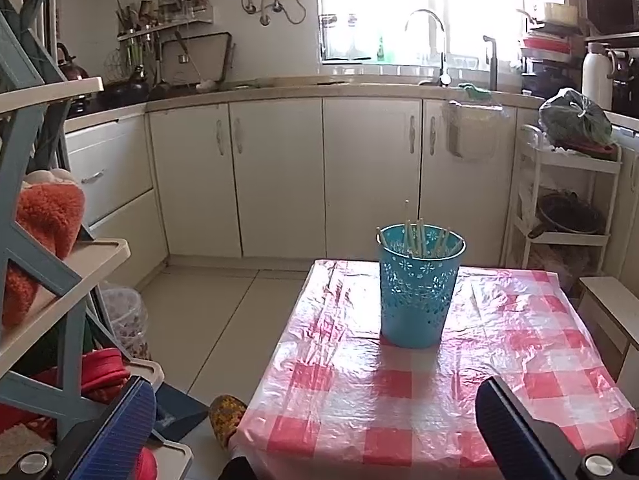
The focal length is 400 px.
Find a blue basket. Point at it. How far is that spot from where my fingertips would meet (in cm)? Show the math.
Where the fingertips would meet: at (312, 372), depth ≈ 13.1 cm
Blue basket: at (414, 286), depth ≈ 54.0 cm
Forward = object depth - fingertip depth = 54.0 - 13.1 = 40.9 cm
Right of the fingertips ≈ 14.0 cm
Down from the fingertips ≈ -0.9 cm
Straight-line distance = √(forward² + right² + down²) = √(40.9² + 14.0² + (-0.9)²) = 43.2 cm
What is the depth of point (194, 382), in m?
1.16
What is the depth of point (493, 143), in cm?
125.5
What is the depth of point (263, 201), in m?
1.62
